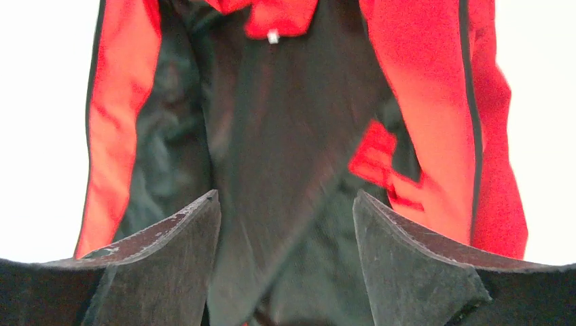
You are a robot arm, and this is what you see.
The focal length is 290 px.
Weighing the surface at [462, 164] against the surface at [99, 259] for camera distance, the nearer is the surface at [99, 259].
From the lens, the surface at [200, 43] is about 17 inches away.
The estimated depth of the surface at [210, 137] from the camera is 16 inches.
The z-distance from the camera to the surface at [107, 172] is 17 inches.
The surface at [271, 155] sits 14 inches from the camera.
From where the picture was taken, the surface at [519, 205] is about 10 inches away.
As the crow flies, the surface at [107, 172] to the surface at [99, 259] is 16 inches.
